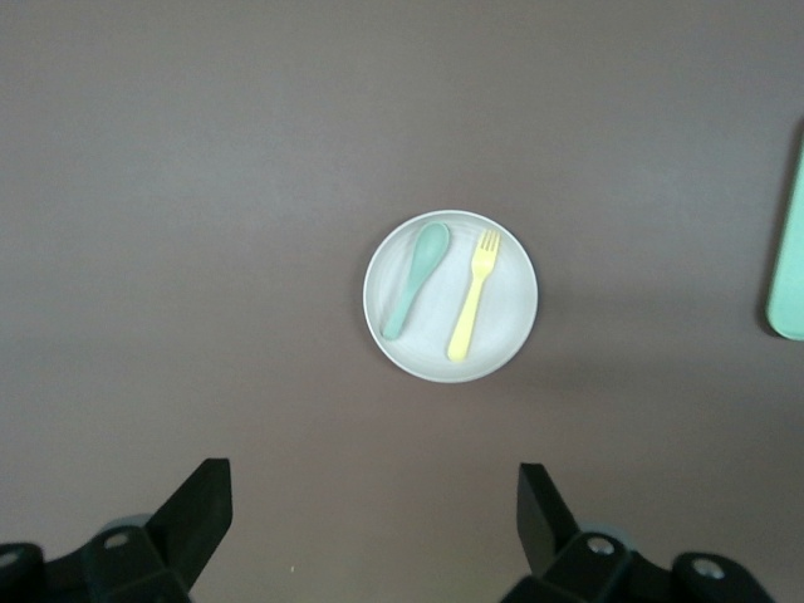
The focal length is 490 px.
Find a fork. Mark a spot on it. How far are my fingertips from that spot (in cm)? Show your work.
Where the fingertips would meet: at (375, 490), depth ≈ 16.4 cm
Fork: at (484, 256), depth ≈ 56.7 cm
Ahead = object depth - fingertip depth = 56.7 - 16.4 = 40.3 cm
Right of the fingertips ≈ 10.1 cm
Down from the fingertips ≈ -12.0 cm
Straight-line distance = √(ahead² + right² + down²) = √(40.3² + 10.1² + (-12.0)²) = 43.2 cm
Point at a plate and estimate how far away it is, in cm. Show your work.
Position in the image: (509, 300)
Edges: (363, 296), (537, 296)
Size in pixels = 537 - 363 = 174 px
Actual size ≈ 20.3 cm
Depth = focal length · actual size / size in pixels = 490 · 20.3 / 174 = 57.2 cm
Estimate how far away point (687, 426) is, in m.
0.600
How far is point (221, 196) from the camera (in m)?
0.572
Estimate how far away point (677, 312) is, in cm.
57.9
